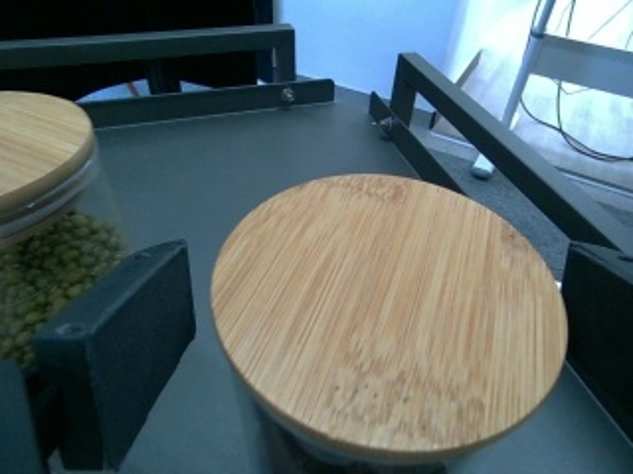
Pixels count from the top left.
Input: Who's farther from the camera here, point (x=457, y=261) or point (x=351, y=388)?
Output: Point (x=457, y=261)
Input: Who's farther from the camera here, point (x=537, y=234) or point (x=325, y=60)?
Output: Point (x=325, y=60)
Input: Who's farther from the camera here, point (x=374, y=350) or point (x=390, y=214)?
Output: Point (x=390, y=214)
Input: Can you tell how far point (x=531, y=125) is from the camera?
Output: 68.5 inches
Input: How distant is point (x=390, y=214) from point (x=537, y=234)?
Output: 52.7 inches
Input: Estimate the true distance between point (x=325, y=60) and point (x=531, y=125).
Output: 35.1 inches
